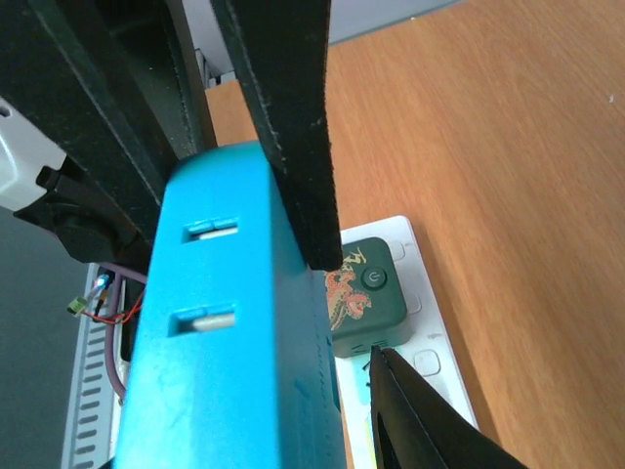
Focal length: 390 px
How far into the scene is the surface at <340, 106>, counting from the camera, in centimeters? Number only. 41.9
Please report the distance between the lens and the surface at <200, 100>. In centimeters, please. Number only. 8.3
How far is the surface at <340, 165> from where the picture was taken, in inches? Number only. 15.0
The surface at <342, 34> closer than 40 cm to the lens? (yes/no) No.
